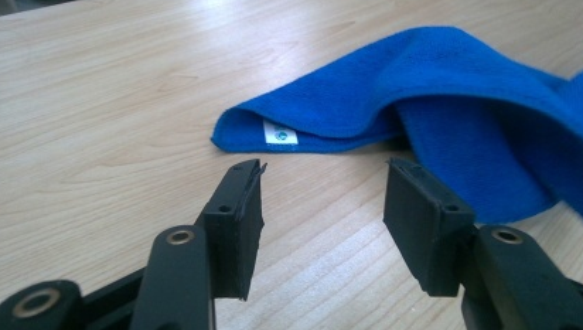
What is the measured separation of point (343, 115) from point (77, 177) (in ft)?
0.56

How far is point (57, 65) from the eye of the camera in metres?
0.25

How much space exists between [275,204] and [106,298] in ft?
0.39

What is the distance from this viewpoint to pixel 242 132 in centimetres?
20.4

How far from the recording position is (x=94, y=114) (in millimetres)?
218

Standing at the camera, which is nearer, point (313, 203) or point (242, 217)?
point (242, 217)

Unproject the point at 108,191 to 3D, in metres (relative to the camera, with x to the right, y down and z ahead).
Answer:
(-0.107, 0.016, 0.179)

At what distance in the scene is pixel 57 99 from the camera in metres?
0.23

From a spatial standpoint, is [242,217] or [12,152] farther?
[12,152]

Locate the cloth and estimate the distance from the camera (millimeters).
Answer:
[446,123], 176 millimeters

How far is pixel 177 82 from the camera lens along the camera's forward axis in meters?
0.24

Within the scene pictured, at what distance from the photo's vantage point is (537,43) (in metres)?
0.30

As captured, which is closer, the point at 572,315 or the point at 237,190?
the point at 572,315

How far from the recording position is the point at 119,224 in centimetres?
16.7

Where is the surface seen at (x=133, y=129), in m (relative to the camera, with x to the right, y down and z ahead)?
(-0.108, -0.024, 0.210)

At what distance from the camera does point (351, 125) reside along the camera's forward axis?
202 millimetres

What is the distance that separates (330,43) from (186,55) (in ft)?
0.43

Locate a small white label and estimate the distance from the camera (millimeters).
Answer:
(279, 132), 206 millimeters

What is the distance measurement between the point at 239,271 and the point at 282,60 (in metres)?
0.23
